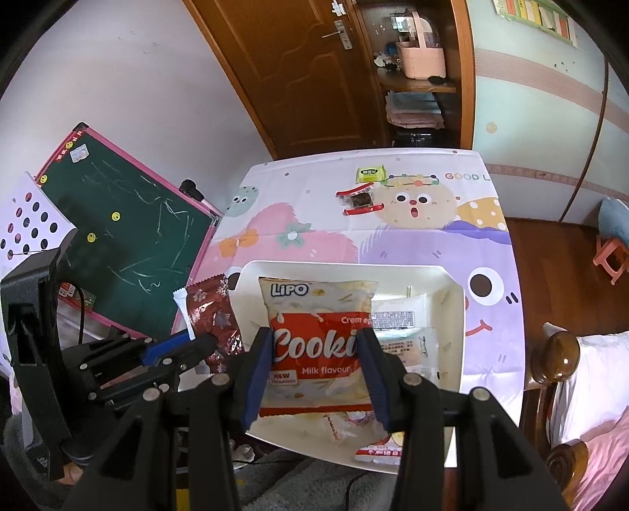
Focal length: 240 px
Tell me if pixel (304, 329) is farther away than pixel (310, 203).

no

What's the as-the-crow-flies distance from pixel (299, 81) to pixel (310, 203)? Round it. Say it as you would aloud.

one hundred nineteen centimetres

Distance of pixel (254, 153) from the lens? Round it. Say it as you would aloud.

one hundred fifty-three centimetres

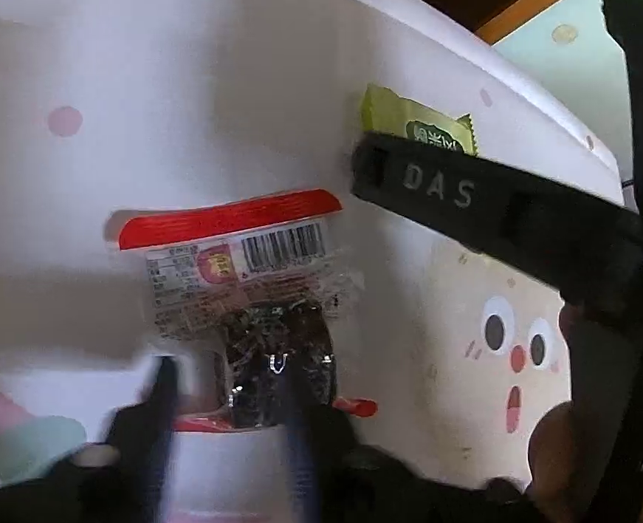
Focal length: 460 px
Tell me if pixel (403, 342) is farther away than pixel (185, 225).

yes

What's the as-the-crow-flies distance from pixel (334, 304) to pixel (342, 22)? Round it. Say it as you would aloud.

fourteen centimetres

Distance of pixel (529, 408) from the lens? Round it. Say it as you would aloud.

twenty-three centimetres

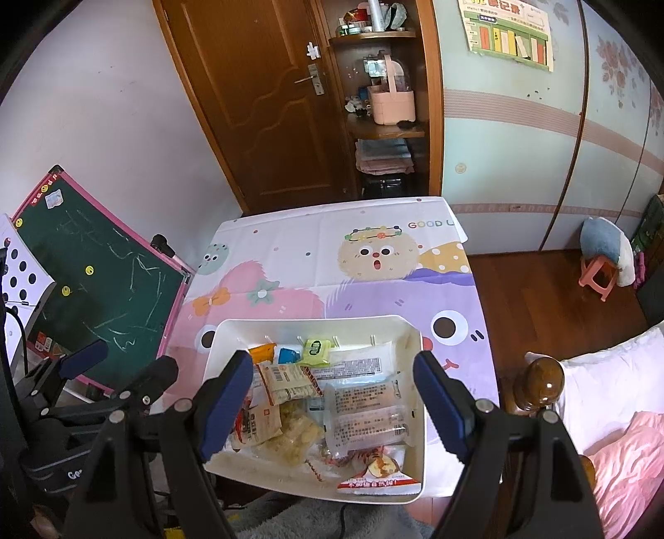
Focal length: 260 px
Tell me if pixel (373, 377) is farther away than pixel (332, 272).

no

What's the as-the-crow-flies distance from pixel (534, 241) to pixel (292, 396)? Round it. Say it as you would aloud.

one hundred fifty-three centimetres

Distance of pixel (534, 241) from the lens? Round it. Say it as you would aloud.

one hundred twelve centimetres

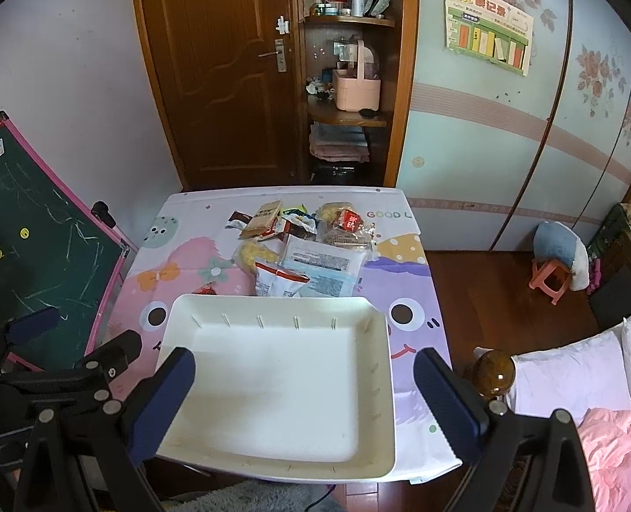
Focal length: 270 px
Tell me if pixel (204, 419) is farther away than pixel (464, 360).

no

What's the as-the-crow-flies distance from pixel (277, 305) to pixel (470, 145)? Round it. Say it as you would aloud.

one hundred five centimetres

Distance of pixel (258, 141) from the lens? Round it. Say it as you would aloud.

one hundred fifty-three centimetres

